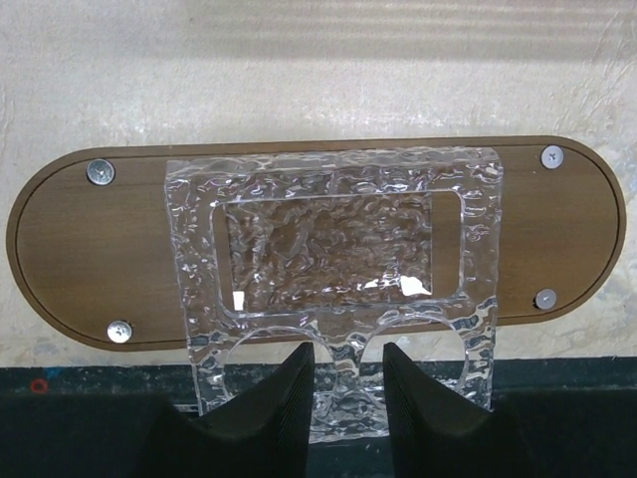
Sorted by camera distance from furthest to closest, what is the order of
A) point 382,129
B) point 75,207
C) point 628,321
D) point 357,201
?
1. point 628,321
2. point 382,129
3. point 75,207
4. point 357,201

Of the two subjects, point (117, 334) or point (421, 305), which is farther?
point (117, 334)

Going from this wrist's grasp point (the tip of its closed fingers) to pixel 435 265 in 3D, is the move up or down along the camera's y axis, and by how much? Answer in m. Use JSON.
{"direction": "up", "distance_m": 0.030}

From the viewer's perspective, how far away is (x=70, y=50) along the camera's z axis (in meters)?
0.220

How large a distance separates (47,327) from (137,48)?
0.518 ft

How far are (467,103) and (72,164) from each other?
0.198 m

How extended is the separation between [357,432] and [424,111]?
0.537 ft

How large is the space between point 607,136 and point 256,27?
7.98 inches

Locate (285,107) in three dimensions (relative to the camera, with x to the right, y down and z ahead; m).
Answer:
(-0.017, -0.068, 0.227)

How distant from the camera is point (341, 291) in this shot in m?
0.136

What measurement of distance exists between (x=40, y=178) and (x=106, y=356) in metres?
0.106

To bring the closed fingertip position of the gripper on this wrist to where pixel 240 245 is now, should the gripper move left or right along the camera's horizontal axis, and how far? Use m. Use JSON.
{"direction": "left", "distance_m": 0.033}

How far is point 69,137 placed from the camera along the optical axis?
0.751 feet

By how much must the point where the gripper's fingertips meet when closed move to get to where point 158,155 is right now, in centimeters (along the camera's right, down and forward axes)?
(-8.4, -7.6, 6.1)

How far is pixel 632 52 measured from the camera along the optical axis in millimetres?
224

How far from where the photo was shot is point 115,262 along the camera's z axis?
216mm

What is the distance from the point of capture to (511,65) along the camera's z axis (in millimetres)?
225

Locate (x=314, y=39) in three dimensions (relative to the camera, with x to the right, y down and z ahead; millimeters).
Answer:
(-2, -101, 221)

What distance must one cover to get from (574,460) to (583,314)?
10.77 inches

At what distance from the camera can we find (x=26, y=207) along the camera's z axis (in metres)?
0.210

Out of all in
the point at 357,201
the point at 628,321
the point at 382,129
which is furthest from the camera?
the point at 628,321

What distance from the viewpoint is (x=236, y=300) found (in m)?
0.133

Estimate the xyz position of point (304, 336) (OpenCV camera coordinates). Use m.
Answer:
(-0.004, 0.031, 0.139)

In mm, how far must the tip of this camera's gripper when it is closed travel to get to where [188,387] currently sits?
156

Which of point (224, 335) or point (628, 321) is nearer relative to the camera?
point (224, 335)

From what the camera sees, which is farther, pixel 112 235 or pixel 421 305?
pixel 112 235

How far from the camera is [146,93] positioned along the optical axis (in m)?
0.225
